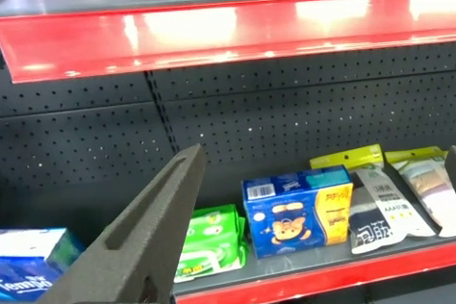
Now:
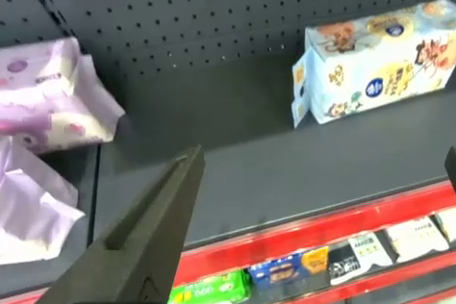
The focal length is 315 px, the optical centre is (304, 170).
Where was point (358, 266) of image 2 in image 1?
[389, 234]
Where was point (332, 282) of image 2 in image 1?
[355, 251]
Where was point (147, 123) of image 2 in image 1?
out of view
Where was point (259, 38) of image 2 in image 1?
out of view
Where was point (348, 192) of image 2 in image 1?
out of view
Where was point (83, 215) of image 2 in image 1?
out of view
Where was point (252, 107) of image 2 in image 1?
out of view
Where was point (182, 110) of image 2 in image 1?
out of view
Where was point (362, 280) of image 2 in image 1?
[394, 254]
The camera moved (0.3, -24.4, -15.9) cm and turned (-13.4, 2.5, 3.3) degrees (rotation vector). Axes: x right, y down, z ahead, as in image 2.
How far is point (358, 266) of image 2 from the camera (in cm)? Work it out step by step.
Same point in image 1: (389, 234)
Lens distortion: small
Without the rotation = (389, 234) rotated by (13.4, -2.5, -3.3) degrees = (374, 155)
Disparity in y = 155 - 266 = -111 px
Pixels from centre = 155 - 170 = -15 px
Depth = (focal length * move down - pixels from centre * move ahead) / disparity = (315 * (-24.4) - (-15) * (-15.9)) / (-111) = (-7686 - 238.5) / (-111) = -7924.5 / (-111) = 71.4 cm
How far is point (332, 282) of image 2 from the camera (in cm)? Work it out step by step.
Same point in image 1: (355, 251)
Lens distortion: small
Without the rotation = (355, 251) rotated by (13.4, -2.5, -3.3) degrees = (342, 173)
Disparity in y = 173 - 282 = -109 px
Pixels from centre = 173 - 170 = 3 px
Depth = (focal length * move down - pixels from centre * move ahead) / disparity = (315 * (-24.4) - 3 * (-15.9)) / (-109) = (-7686 - (-47.7)) / (-109) = -7638.3 / (-109) = 70.1 cm
